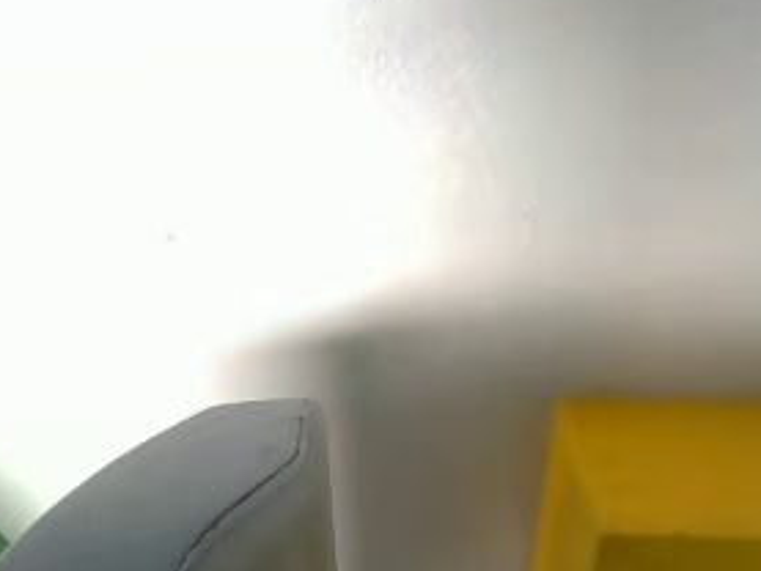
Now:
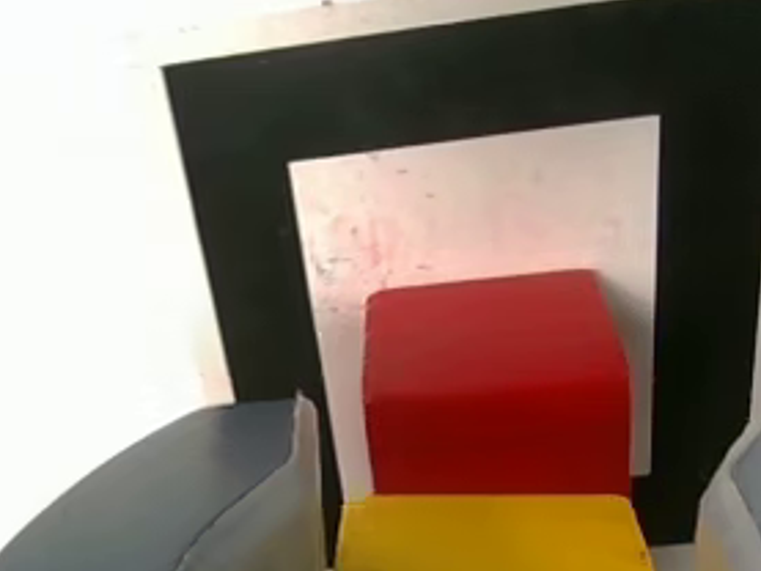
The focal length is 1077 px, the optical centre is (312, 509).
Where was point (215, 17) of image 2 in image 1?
out of view
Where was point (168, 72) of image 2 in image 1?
out of view
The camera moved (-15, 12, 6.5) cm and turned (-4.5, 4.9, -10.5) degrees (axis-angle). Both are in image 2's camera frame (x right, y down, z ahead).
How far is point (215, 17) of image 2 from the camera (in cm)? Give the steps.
Same point in image 1: out of view, so can't triangulate
Depth by eye ~ 16.9 cm
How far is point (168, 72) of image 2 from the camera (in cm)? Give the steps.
Same point in image 1: out of view, so can't triangulate
Depth by eye ~ 17.4 cm
